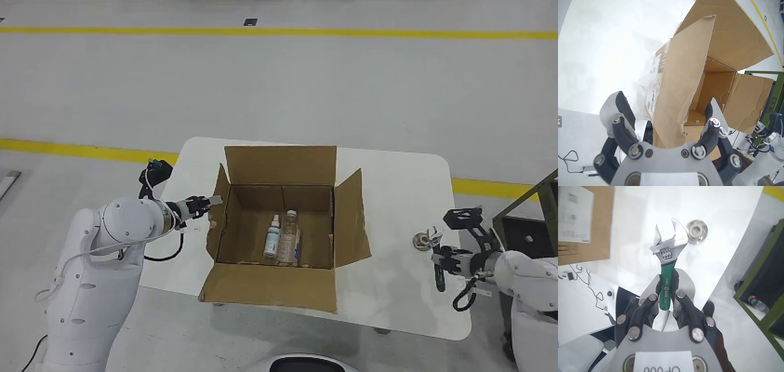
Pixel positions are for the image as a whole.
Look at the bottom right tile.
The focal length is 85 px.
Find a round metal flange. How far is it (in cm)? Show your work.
Position in the image: (696, 232)
Edges: (695, 220), (699, 243)
Span in pixels = sqrt((699 - 695)^2 + (243 - 220)^2) = 23 px
Physical span: about 5.8 cm
Depth = focal length * physical span / span in pixels = 85 * 5.8 / 23 = 21.4 cm
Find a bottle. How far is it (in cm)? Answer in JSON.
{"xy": [756, 302], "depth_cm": 56.1}
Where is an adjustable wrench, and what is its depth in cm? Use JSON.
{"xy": [668, 256], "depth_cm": 10.0}
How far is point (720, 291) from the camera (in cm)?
80.1
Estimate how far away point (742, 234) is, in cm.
18.3
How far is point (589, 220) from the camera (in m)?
0.21
